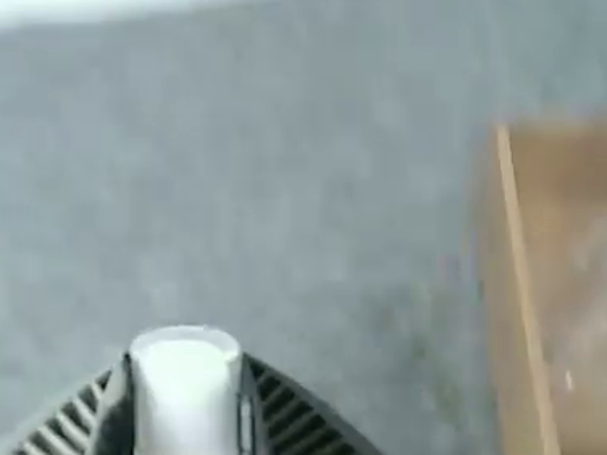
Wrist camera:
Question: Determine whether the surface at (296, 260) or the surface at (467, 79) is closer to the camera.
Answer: The surface at (296, 260)

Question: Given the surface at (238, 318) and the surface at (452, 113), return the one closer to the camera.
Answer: The surface at (238, 318)

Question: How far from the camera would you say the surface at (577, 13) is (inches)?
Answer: Approx. 18.5 inches

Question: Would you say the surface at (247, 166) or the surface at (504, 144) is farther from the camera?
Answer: The surface at (247, 166)

